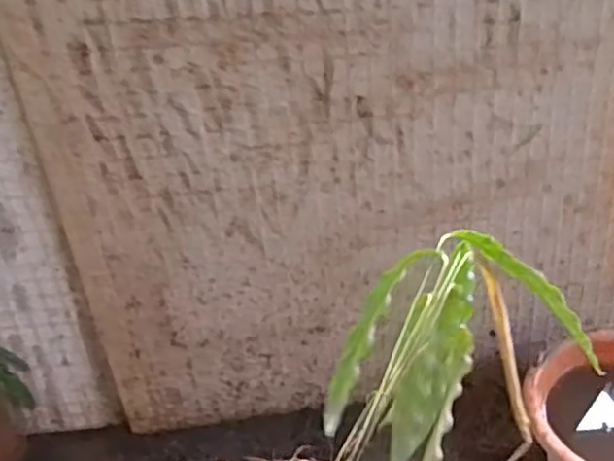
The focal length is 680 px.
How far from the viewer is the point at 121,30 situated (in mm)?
740

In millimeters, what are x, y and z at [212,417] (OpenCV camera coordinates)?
(-132, 271, 997)

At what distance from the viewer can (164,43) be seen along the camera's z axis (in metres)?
0.746

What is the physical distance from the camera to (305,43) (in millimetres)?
748

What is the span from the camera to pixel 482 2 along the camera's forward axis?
2.406 feet

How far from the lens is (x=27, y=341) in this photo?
0.946 meters

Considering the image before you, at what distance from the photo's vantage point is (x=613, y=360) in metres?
0.847

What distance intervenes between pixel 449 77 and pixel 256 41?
0.216 meters

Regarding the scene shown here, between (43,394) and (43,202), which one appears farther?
(43,394)

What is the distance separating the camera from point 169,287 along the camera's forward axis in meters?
0.889

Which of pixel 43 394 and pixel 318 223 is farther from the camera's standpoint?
pixel 43 394

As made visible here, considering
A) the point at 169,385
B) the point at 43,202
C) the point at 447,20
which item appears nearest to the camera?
the point at 447,20

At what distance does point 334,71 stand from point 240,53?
0.101 m

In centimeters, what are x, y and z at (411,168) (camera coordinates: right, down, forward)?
(13.2, -7.5, 83.7)

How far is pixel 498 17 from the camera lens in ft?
2.426

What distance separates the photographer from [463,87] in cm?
78.2

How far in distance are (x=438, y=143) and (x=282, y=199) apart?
0.659 feet

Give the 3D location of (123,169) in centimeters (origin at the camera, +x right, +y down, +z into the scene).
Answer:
(-20.0, -6.6, 81.2)

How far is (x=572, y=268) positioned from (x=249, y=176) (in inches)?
17.59

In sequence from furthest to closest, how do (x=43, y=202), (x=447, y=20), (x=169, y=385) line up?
(x=169, y=385), (x=43, y=202), (x=447, y=20)

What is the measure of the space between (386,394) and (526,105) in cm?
55.6

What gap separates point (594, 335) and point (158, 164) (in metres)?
0.584
